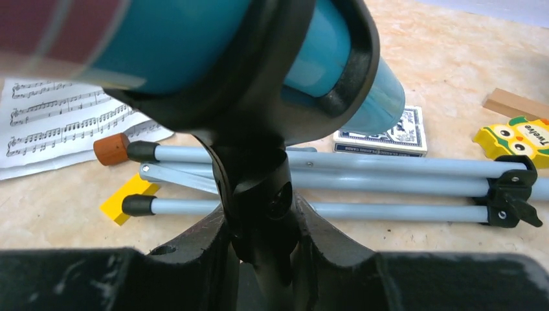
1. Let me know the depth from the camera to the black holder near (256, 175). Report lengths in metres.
Around 0.080 m.
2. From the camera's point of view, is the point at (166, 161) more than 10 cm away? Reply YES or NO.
YES.
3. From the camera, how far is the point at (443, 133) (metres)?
Around 0.303 m.
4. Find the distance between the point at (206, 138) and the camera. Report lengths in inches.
Around 2.7 in.
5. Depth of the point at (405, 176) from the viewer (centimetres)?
Around 22.6 cm.
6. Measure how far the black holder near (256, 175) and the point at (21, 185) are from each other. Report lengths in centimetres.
Around 34.8 cm.
